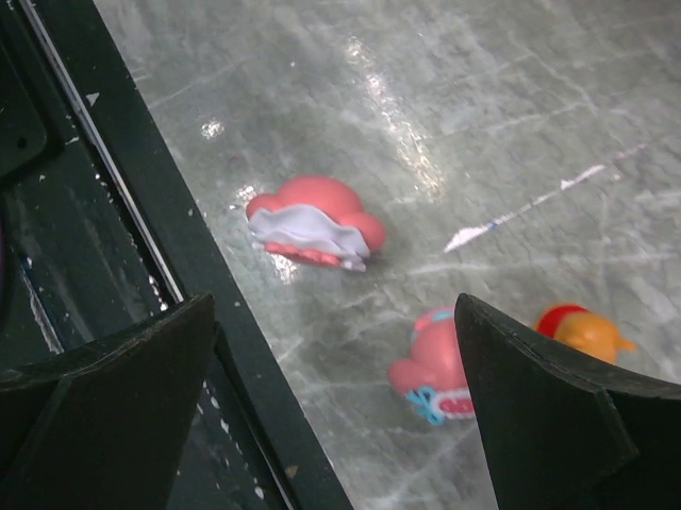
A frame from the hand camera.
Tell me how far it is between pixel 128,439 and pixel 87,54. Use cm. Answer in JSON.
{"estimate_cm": 23.2}

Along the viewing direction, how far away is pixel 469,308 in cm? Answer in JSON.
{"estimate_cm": 13.1}

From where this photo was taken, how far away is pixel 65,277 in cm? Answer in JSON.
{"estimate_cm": 22.8}

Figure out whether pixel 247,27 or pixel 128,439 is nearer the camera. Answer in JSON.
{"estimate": "pixel 128,439"}

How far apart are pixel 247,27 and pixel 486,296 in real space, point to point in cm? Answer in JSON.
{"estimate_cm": 19.0}

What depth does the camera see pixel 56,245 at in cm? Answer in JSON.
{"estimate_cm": 22.9}

